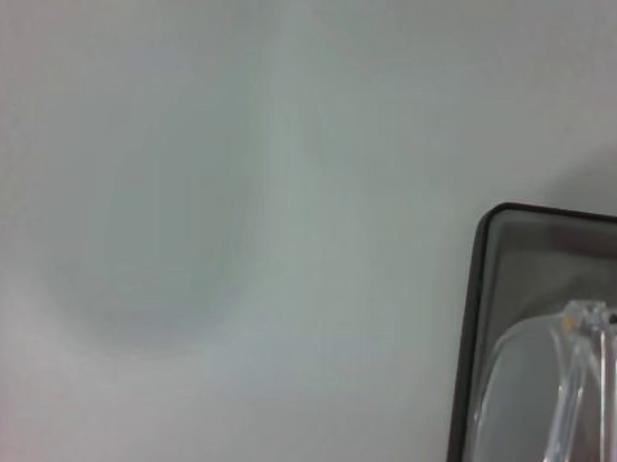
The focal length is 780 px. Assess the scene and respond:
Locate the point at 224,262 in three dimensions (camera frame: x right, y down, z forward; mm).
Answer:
(-31, 12, 289)

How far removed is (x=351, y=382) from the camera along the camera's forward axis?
288 millimetres

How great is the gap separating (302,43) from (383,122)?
41 mm

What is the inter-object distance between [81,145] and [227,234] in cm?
6.3

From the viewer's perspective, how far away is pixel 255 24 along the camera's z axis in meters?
0.286

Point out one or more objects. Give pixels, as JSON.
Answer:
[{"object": "glasses", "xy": [557, 434]}, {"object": "case", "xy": [474, 357]}]

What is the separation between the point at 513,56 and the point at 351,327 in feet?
0.374

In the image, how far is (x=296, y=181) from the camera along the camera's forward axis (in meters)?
0.285

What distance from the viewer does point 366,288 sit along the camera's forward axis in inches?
11.37

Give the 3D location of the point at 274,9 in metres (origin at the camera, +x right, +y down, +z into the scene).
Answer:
(-0.012, -0.080, 0.286)

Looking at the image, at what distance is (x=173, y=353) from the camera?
288 mm

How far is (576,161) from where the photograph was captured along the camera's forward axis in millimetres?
285

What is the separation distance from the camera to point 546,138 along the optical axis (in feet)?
0.931

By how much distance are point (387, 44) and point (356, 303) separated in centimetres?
9.4

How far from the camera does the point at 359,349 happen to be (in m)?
0.289
